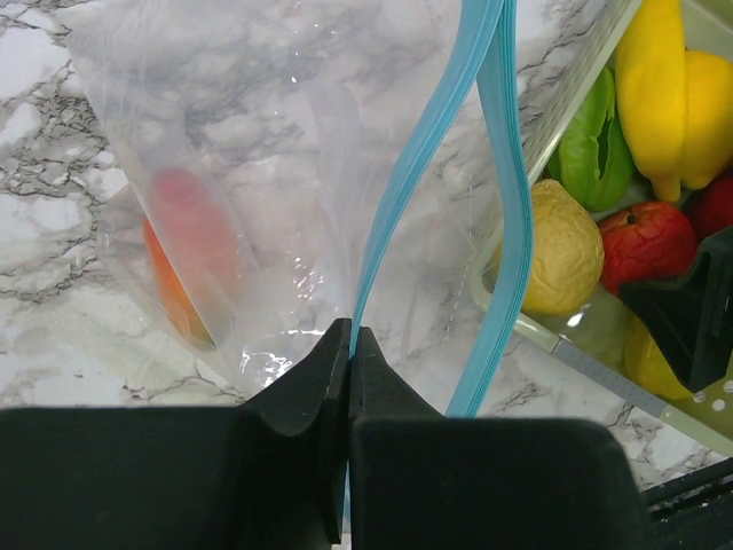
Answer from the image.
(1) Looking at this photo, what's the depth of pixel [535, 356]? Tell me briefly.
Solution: Pixel [535, 356] is at a depth of 34.3 centimeters.
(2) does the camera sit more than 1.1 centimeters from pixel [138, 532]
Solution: yep
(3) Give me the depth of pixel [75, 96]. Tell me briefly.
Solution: Looking through the camera, pixel [75, 96] is about 30.5 centimeters away.
